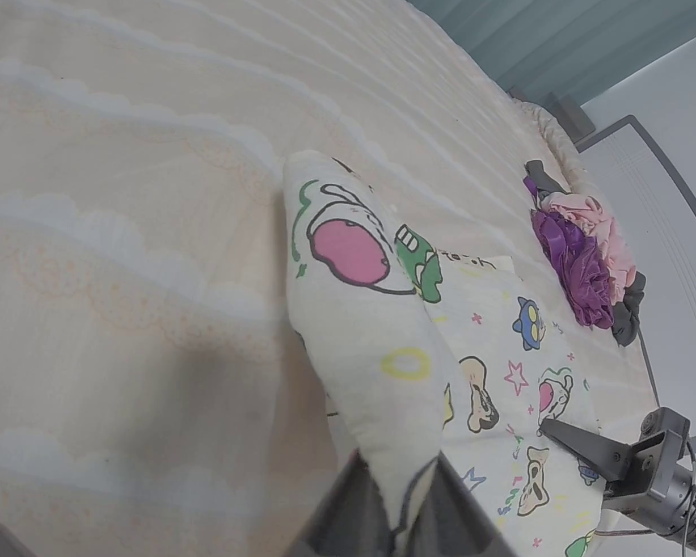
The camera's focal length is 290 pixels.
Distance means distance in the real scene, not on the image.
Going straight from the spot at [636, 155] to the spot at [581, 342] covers 126 centimetres.
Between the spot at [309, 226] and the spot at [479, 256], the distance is 20 centimetres.
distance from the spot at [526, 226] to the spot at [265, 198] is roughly 39 centimetres
